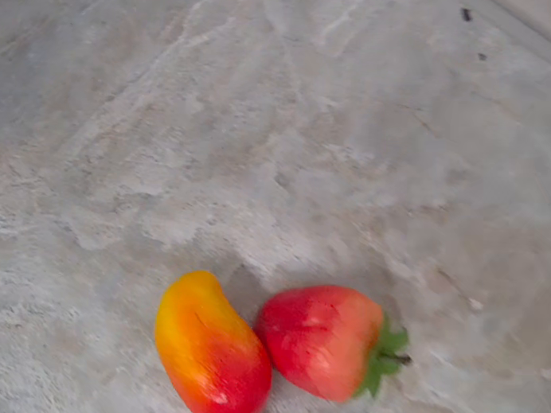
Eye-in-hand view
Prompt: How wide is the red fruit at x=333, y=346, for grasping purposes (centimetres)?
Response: 6.8 cm

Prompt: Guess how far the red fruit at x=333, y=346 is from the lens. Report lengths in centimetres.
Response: 26.4 cm

